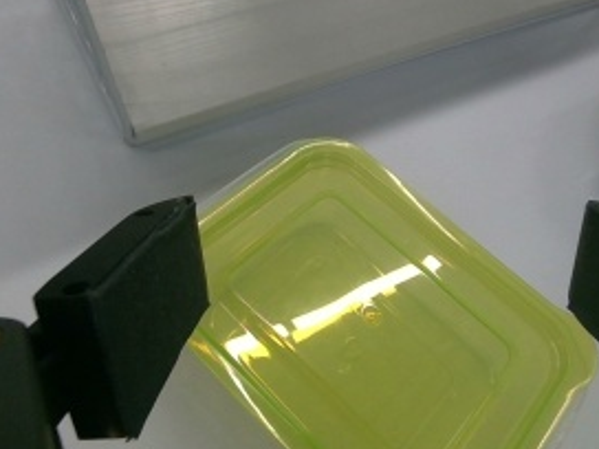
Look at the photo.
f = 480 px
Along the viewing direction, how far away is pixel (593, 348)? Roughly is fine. Close to 17 cm.
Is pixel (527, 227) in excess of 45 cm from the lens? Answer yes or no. no
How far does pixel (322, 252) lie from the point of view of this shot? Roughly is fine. Around 19 cm.
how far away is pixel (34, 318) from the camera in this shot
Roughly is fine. I'd estimate 22 cm.
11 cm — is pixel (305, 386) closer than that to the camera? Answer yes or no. no
